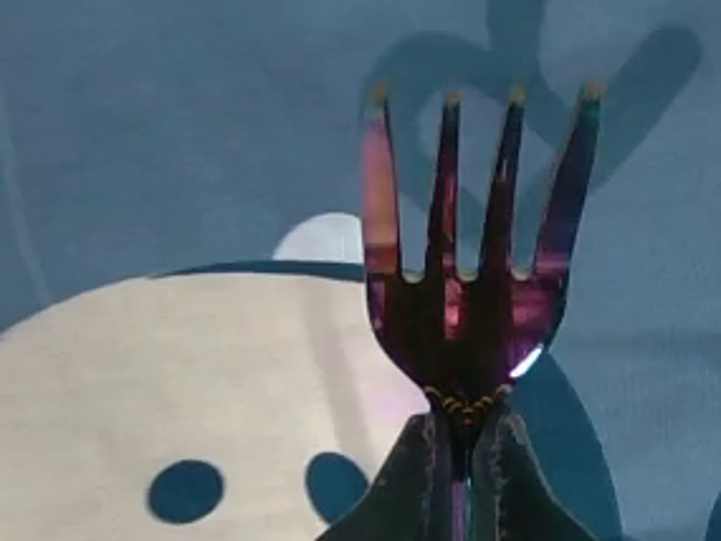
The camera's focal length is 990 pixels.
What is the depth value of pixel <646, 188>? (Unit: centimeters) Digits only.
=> 18.0
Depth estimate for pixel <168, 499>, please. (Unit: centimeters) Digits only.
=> 20.0
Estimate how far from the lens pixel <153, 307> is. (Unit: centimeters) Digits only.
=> 18.9
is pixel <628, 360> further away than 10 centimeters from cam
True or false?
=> True.
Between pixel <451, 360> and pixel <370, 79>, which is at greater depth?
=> pixel <370, 79>
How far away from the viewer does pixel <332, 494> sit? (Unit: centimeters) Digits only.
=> 19.9
